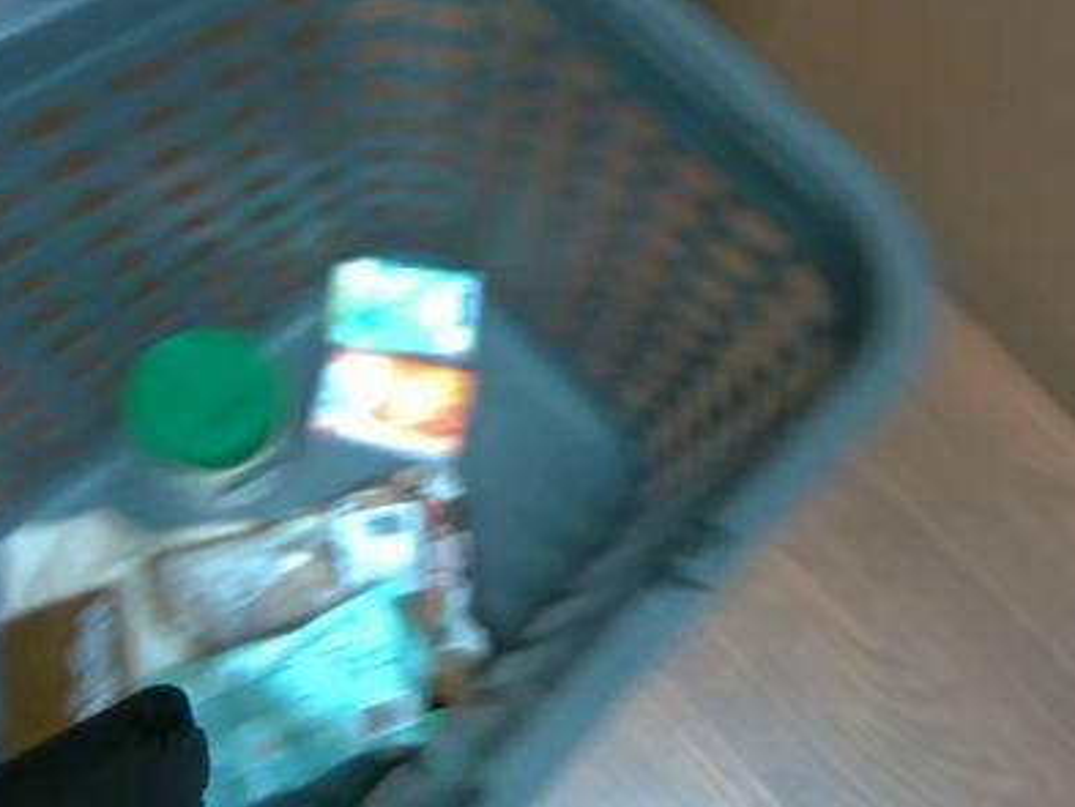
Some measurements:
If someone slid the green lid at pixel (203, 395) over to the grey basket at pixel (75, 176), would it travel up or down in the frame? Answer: up
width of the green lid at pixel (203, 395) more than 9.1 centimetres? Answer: no
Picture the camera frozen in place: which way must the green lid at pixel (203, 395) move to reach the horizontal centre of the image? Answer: right
